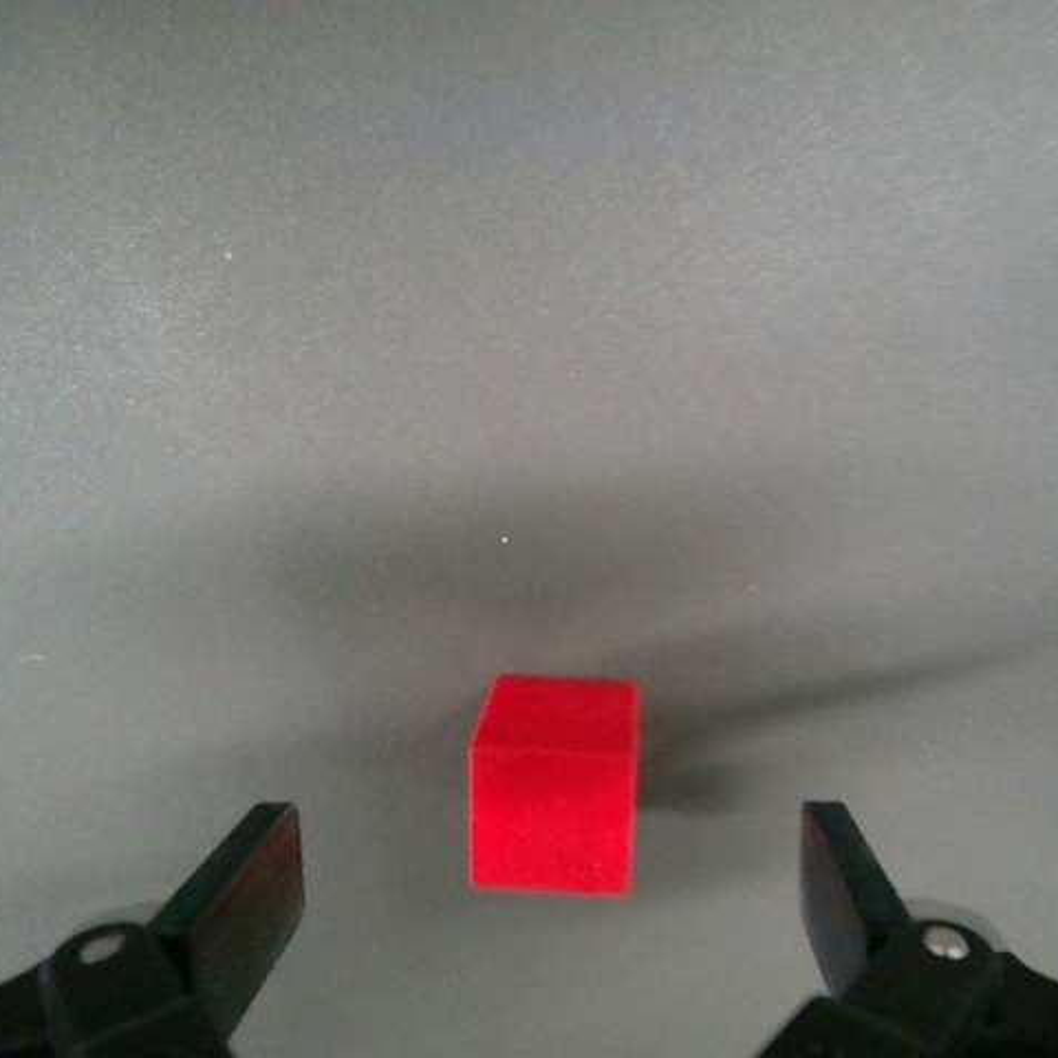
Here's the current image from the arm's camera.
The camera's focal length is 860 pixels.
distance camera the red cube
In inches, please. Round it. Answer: 7 in
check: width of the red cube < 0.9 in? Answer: No
